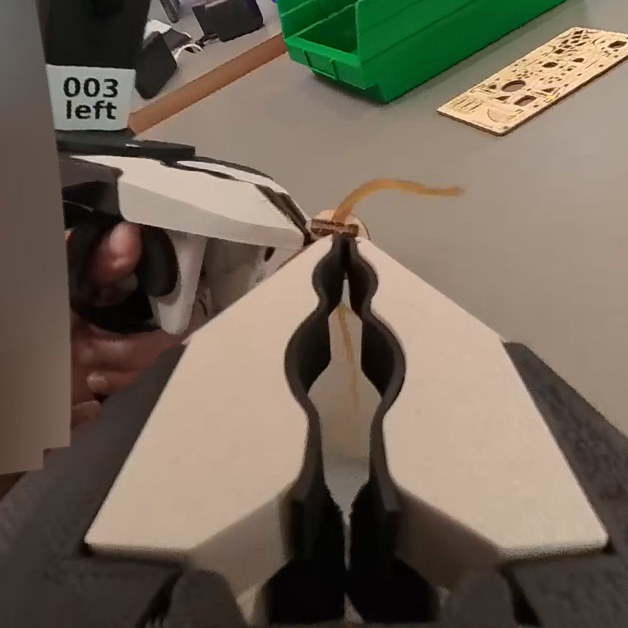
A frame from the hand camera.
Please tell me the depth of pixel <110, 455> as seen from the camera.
About 7.8 centimeters
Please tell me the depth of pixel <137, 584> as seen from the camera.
About 6.3 centimeters
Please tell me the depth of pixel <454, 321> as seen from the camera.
About 10.0 centimeters
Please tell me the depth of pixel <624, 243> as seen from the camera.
About 29.6 centimeters
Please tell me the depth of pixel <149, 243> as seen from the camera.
About 18.9 centimeters
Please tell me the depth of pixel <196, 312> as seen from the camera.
About 24.8 centimeters
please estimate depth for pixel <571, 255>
About 30.5 centimeters
